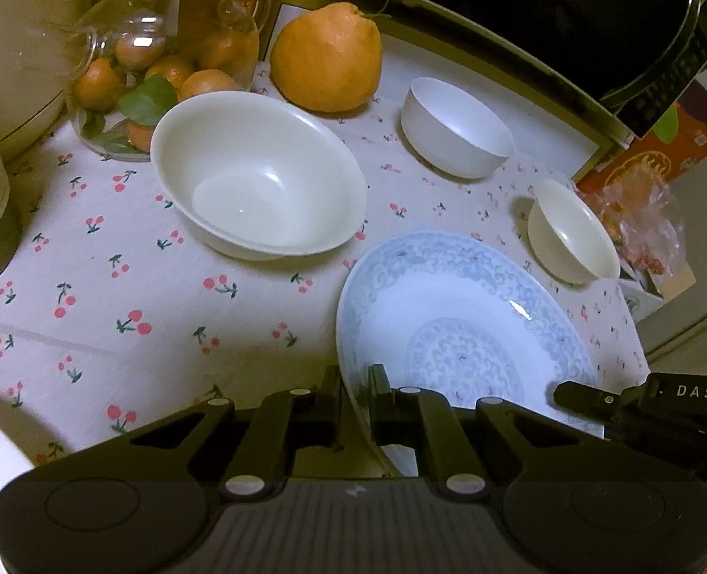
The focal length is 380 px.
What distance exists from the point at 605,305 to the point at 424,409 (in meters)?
0.325

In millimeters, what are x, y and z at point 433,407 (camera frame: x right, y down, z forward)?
(21, 31, 93)

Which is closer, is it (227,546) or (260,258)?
(227,546)

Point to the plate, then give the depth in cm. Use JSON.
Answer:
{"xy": [463, 329], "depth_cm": 21.6}

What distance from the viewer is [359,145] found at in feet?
0.946

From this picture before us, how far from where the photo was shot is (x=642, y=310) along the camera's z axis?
624mm

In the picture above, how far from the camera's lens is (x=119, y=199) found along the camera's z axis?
7.02 inches

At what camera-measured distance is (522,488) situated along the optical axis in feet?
0.178

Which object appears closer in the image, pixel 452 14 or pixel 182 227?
pixel 182 227

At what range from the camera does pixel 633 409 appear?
0.140m

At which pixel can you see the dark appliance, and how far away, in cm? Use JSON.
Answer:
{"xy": [533, 12], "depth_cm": 24.5}

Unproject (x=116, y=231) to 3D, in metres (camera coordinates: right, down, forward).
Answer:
(-0.126, -0.030, 0.169)

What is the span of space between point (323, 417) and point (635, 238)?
2.288ft

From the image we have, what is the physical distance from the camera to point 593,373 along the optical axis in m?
0.204

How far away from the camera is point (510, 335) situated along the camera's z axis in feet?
0.747

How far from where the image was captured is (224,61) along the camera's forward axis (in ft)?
0.679

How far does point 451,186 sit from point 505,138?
0.082m

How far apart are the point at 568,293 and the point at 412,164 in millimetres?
183

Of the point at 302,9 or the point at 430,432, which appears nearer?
the point at 430,432

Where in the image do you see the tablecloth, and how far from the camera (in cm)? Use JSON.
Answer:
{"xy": [106, 274], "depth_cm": 15.6}
